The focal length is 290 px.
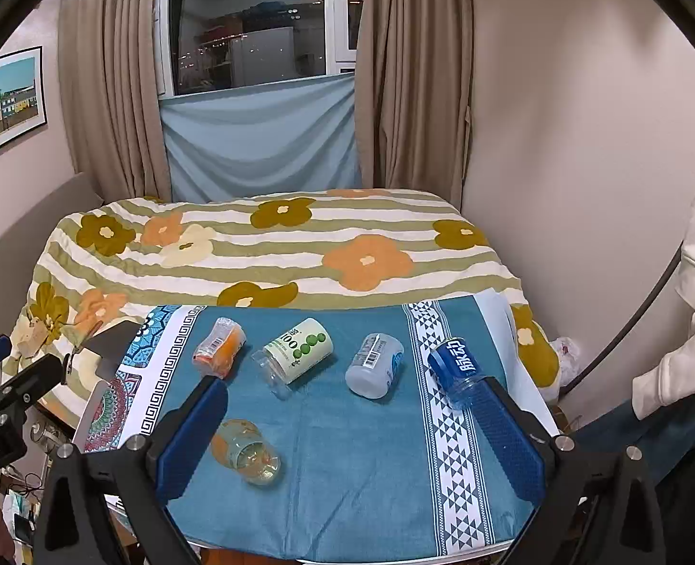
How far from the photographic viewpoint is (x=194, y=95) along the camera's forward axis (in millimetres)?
1185

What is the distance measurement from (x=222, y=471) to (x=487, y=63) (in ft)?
5.274

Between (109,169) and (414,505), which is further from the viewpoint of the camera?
(109,169)

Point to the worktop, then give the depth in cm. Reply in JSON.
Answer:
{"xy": [371, 496], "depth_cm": 27.9}

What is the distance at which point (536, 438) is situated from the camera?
0.210 ft

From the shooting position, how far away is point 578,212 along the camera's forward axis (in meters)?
0.670

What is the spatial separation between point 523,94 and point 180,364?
4.334 ft

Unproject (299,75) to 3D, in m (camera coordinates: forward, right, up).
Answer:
(1.255, -0.250, 1.089)

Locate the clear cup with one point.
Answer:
(247, 452)

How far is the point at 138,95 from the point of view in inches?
38.78

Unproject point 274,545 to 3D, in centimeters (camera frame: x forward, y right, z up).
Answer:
(22.6, -8.4, -29.5)

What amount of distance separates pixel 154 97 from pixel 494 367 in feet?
5.827

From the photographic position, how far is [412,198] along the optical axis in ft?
4.377

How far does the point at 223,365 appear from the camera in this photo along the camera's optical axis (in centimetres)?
39.1

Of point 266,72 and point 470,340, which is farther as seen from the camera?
point 266,72

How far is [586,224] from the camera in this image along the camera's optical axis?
639 mm

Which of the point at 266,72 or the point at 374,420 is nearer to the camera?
the point at 374,420

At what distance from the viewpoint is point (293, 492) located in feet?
0.930

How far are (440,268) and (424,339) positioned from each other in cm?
47.4
